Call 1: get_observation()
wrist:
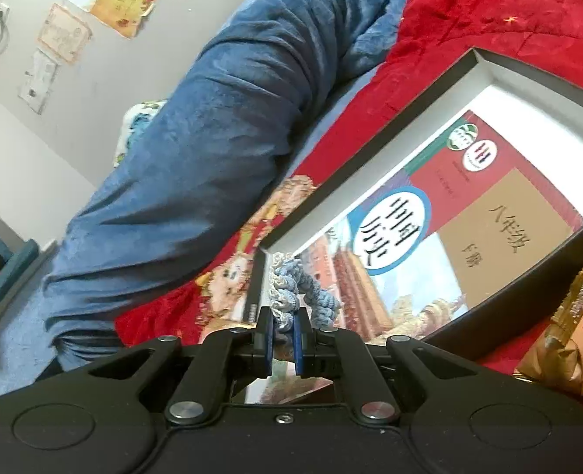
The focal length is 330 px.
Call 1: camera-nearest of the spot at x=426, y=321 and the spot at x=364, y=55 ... The spot at x=426, y=321.
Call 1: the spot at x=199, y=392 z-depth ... 6.1 cm.
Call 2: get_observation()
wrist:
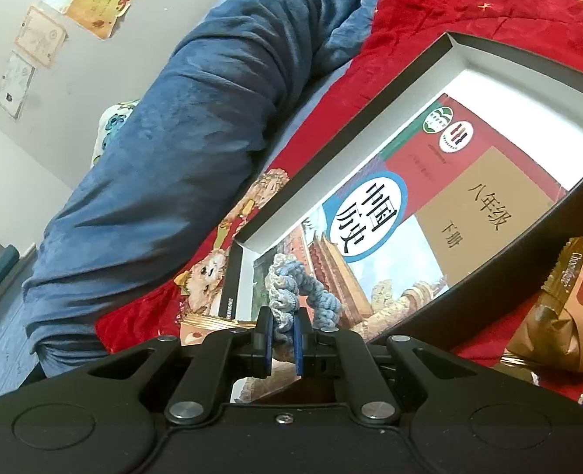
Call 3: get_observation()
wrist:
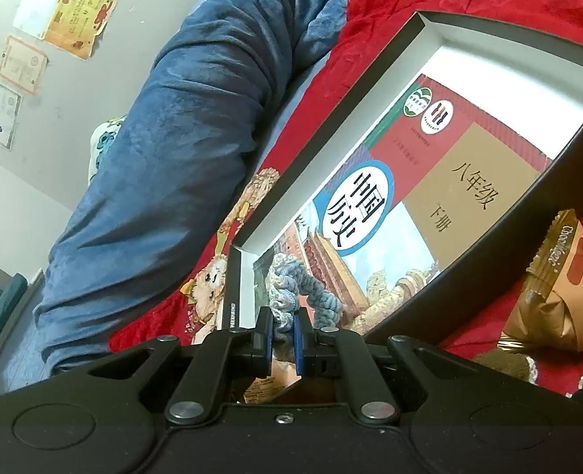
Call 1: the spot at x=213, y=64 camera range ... 54.7 cm.
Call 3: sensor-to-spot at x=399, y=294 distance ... 17.5 cm.
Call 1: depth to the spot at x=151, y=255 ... 59.3 cm.
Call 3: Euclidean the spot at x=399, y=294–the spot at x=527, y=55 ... 16.5 cm.
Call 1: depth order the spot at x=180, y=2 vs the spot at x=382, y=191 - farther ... The spot at x=180, y=2.
